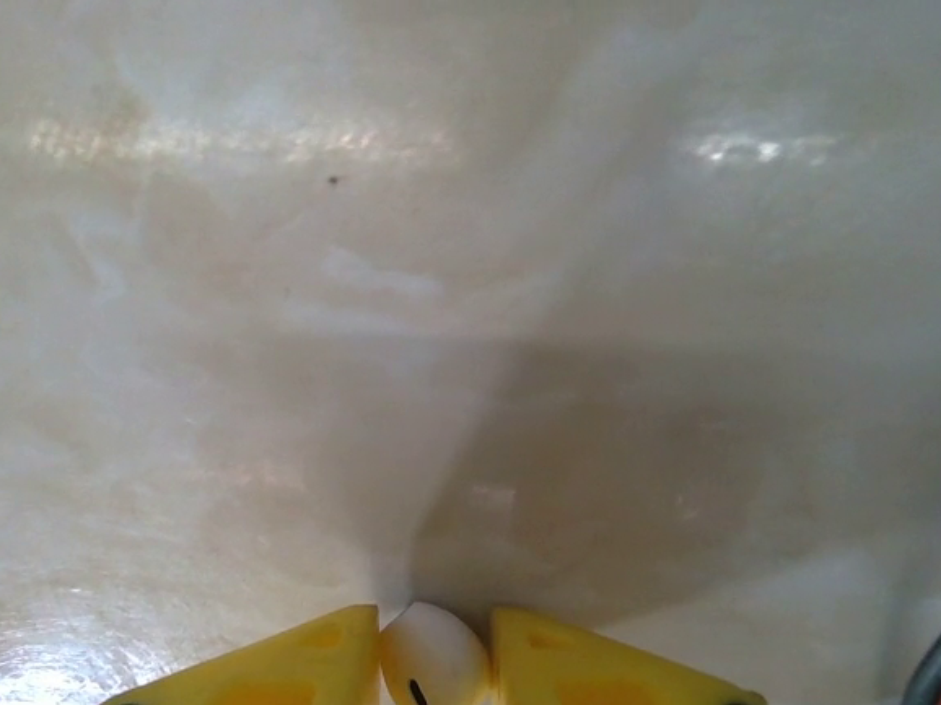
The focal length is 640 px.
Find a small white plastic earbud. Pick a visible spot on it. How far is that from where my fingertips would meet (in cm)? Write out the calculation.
Where the fingertips would meet: at (436, 638), depth ~ 9.3 cm
Small white plastic earbud: at (432, 653), depth ~ 8.4 cm
Forward = object depth - fingertip depth = 8.4 - 9.3 = -0.9 cm
Right of the fingertips ~ -0.1 cm
Down from the fingertips ~ -0.1 cm
Distance = sqrt(forward**2 + right**2 + down**2) = sqrt((-0.9)**2 + (-0.1)**2 + (-0.1)**2) = 0.9 cm
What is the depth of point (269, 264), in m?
0.071
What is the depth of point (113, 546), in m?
0.096
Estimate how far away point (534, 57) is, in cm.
5.8
